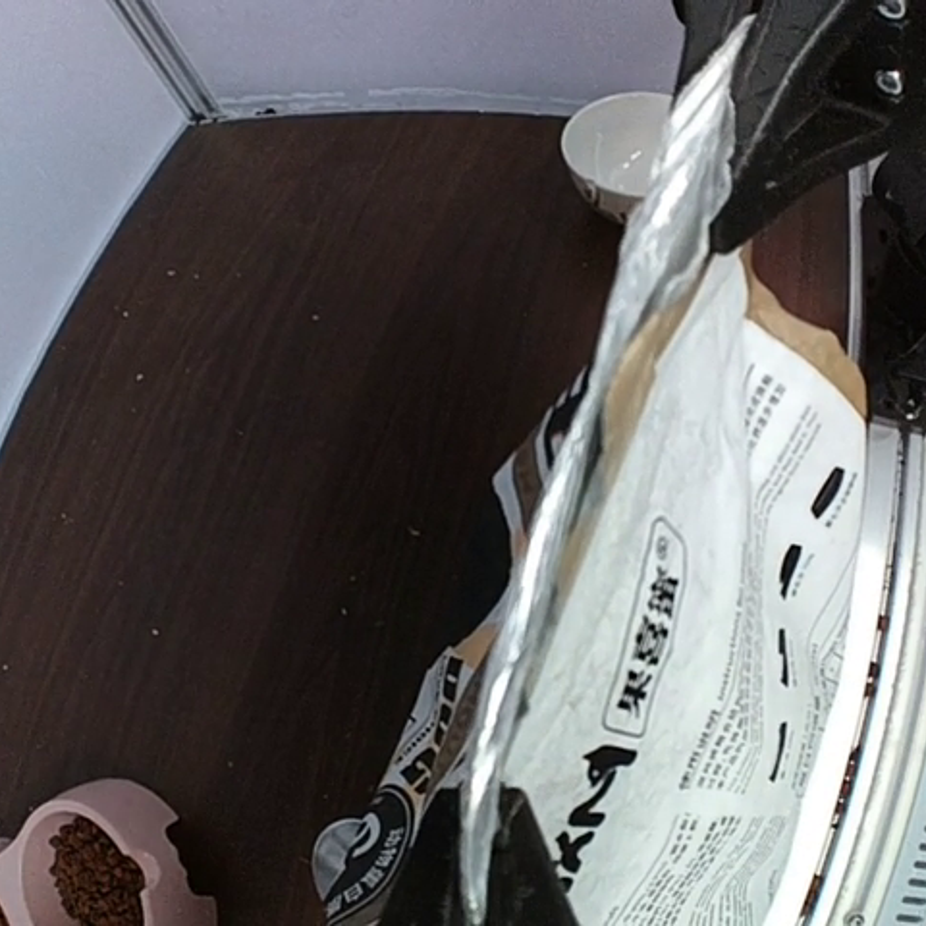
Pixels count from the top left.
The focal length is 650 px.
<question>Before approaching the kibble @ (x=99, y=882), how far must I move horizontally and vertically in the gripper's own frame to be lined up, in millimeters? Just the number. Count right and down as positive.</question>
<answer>[-248, 288]</answer>
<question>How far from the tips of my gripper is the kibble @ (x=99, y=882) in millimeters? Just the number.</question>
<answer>400</answer>
